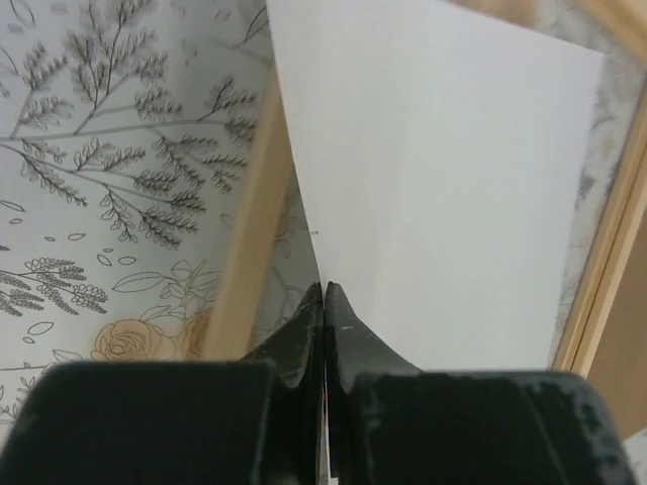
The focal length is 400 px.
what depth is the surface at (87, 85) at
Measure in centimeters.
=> 15.2 cm
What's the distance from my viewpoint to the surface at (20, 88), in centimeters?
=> 14.3 cm
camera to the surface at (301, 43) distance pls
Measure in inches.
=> 7.3 in
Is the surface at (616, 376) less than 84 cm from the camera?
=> Yes
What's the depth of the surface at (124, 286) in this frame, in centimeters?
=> 17.3 cm
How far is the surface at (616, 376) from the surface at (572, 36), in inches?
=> 13.7 in
